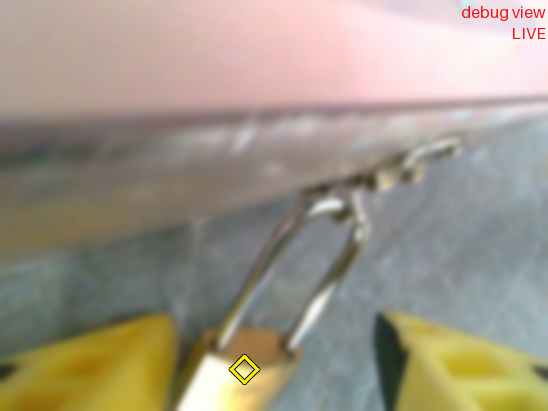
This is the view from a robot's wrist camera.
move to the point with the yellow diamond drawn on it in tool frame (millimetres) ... 8 left, 4 down, 10 back
